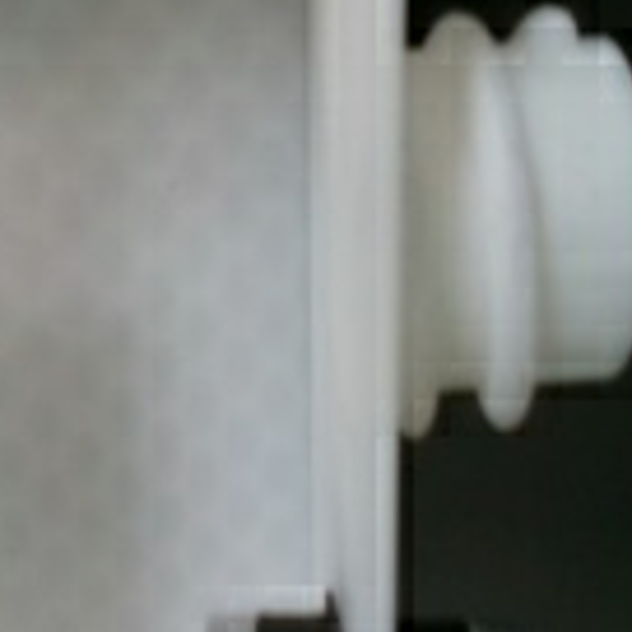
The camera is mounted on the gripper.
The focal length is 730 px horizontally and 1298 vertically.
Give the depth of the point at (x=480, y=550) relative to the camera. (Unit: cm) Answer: 13.4 centimetres, roughly.
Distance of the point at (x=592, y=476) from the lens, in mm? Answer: Looks like 133 millimetres.
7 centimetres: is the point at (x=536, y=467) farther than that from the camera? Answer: Yes.
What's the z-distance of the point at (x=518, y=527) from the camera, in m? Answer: About 0.133 metres.
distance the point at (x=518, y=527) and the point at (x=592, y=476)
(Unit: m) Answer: They're about 0.014 metres apart.
